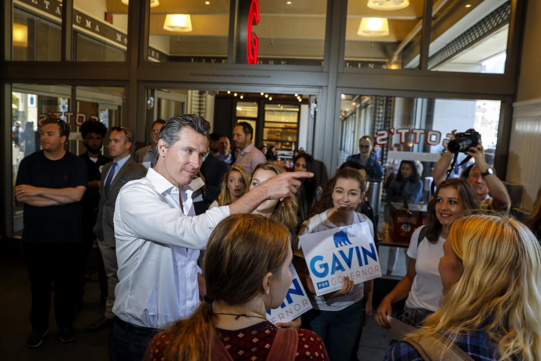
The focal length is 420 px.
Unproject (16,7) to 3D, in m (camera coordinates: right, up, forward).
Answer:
(-3.04, 2.06, 5.04)

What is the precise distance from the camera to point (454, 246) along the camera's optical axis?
1242mm

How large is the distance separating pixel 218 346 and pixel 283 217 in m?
1.42

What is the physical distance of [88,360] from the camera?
3.07 metres

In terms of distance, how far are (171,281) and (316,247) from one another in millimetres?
920

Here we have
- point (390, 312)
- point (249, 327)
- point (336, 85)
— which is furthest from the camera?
point (336, 85)

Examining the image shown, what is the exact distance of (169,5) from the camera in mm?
4754

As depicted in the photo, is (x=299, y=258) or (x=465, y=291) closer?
(x=465, y=291)

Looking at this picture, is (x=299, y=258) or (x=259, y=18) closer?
(x=299, y=258)

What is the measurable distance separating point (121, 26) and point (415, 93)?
3311mm

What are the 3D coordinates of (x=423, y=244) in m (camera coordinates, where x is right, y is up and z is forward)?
(0.84, -0.35, 2.33)

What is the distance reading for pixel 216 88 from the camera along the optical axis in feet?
15.0

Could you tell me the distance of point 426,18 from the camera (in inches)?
166

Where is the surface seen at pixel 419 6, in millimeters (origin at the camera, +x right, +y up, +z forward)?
(1522, 1780, 4320)

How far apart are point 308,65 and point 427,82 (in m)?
1.21

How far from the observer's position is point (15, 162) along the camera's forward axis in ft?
17.3

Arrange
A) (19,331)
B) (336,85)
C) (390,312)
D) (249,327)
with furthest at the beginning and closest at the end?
(336,85) > (19,331) > (390,312) > (249,327)

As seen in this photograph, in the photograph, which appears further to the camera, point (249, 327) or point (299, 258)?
point (299, 258)

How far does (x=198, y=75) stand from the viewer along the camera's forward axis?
4535mm

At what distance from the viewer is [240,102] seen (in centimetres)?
1034

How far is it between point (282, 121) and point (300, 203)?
262 inches

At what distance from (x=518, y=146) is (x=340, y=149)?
5.48 ft

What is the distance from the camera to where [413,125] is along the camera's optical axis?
431 centimetres
